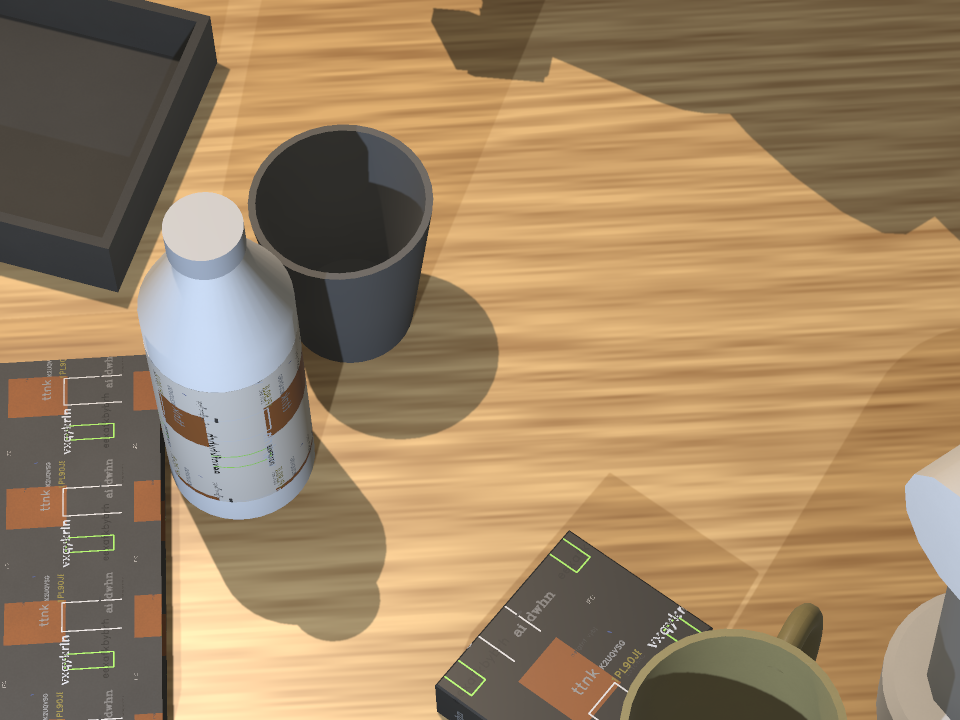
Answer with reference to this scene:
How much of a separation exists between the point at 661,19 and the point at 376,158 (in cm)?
18.5

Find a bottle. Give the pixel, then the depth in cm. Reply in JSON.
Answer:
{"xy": [226, 363], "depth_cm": 120.9}

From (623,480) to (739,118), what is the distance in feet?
0.613

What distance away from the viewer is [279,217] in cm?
132.5

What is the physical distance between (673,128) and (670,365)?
120 mm

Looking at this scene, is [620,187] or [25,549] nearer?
[25,549]

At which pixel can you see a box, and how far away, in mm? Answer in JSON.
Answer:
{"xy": [564, 642], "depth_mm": 1254}

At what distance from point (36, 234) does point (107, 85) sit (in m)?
0.102

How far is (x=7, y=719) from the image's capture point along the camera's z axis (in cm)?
125.0

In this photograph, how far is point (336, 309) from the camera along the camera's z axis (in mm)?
1300

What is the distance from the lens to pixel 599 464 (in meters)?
1.324

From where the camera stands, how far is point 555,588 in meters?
1.266

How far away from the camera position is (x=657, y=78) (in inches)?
55.96

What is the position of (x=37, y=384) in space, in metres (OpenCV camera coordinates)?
(-0.181, 0.010, 1.327)

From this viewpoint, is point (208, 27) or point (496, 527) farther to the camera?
point (208, 27)

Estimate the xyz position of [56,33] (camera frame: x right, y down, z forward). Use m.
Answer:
(-0.188, -0.145, 1.437)

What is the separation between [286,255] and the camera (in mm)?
1341

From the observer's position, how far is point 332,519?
1.313 m

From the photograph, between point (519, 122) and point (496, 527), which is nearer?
point (496, 527)
